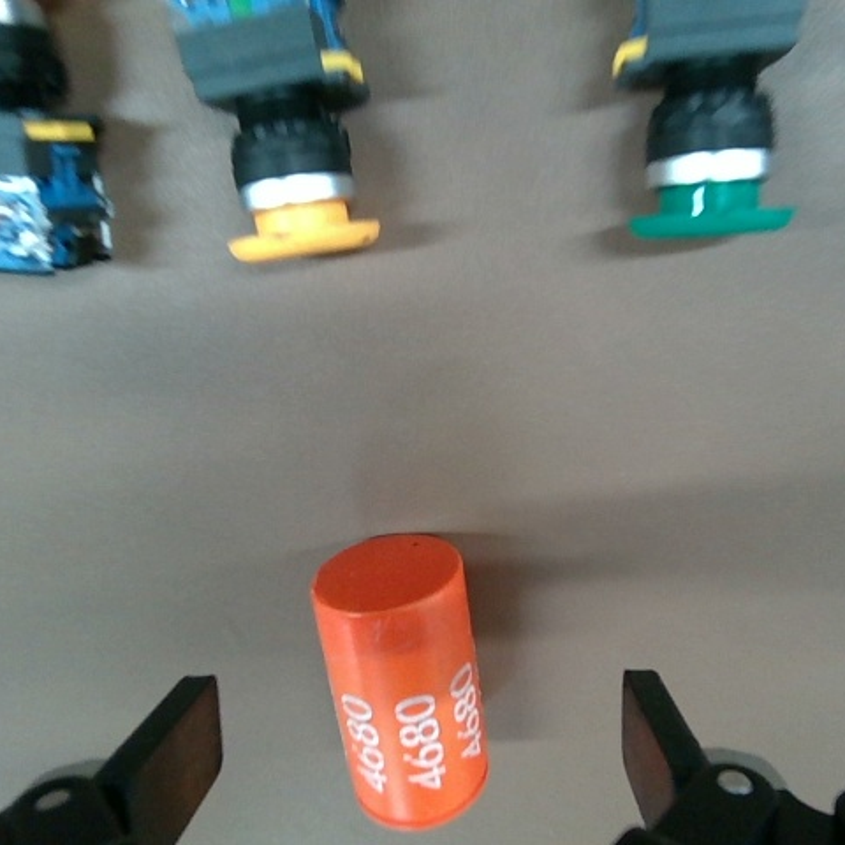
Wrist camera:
Sideways direction for the green-capped button at 706,159 to reach alignment with the gripper, in image terms: left.
For the orange cylinder at 402,705 versus the green-capped button at 706,159 in the camera frame, the vertical direction is down.
With respect to the green-capped button at 706,159, the orange cylinder at 402,705 is positioned to the left in the frame.
